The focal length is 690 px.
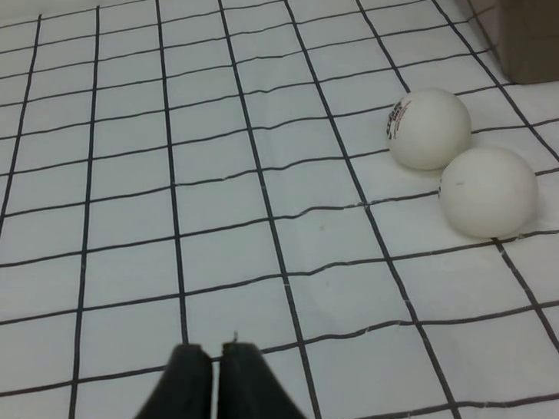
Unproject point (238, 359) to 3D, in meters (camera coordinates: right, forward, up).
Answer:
(-0.006, 0.106, -0.023)

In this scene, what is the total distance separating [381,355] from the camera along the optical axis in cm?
29.5

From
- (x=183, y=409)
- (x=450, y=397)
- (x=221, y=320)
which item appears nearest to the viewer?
(x=183, y=409)

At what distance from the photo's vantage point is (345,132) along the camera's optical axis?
0.408 metres

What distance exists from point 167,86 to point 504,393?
0.288 meters

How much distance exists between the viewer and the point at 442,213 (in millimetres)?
353

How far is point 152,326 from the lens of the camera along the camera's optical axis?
12.31 inches

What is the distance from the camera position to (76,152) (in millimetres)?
414

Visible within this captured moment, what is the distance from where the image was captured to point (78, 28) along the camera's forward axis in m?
0.531

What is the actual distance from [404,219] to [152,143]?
158 millimetres

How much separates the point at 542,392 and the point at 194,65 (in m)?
0.307

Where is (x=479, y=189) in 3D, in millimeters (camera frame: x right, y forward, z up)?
(89, 325, 9)

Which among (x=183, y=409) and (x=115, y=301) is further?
(x=115, y=301)

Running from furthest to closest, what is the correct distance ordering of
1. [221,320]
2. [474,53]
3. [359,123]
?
1. [474,53]
2. [359,123]
3. [221,320]

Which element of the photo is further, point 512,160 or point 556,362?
point 512,160

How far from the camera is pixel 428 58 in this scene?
0.461m

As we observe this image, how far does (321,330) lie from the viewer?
12.06 inches

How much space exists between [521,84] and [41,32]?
348 mm

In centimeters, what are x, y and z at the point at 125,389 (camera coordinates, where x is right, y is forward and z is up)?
(-6.5, 28.8, -7.7)

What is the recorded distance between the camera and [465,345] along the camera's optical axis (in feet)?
0.971

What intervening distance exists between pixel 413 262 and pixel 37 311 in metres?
0.179

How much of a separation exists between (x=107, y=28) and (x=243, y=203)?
23.8cm

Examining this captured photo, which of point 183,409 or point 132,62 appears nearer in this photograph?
point 183,409
